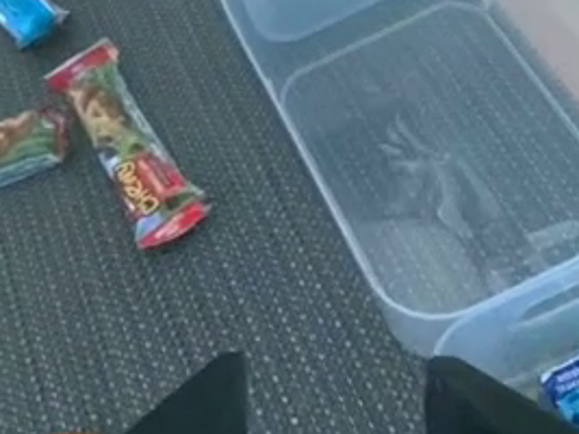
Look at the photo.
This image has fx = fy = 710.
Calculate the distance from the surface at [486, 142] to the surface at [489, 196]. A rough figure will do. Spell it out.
three centimetres
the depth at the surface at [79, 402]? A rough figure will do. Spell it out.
thirty-two centimetres
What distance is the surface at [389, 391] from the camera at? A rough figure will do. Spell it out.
thirty centimetres
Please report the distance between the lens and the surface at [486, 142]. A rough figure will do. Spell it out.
thirty-five centimetres
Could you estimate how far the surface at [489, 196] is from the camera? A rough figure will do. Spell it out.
thirty-four centimetres
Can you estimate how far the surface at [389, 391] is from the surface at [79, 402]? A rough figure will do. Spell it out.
fourteen centimetres
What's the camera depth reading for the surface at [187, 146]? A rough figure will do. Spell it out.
thirty-eight centimetres
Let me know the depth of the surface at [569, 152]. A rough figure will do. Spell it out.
thirty-four centimetres
